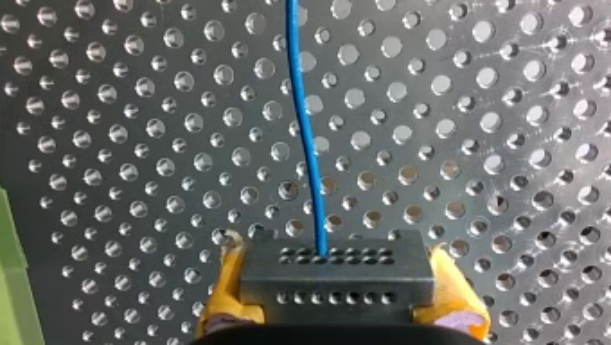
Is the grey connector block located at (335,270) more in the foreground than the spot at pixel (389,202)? Yes.
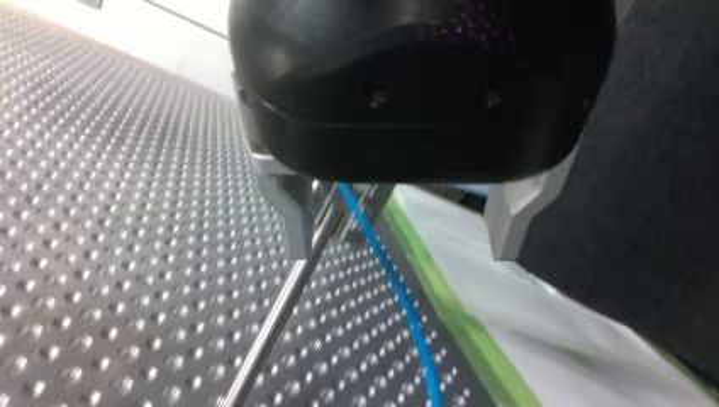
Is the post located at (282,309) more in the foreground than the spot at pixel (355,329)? Yes.
